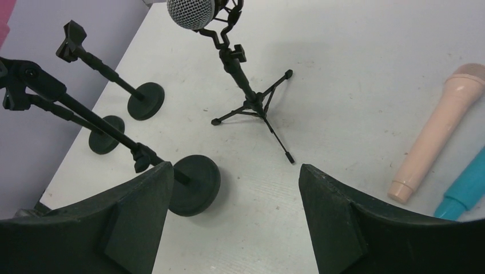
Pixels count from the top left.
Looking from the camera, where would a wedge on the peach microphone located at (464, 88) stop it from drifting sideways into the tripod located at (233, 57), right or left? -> left
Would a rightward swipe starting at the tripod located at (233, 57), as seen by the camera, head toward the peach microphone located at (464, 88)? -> yes
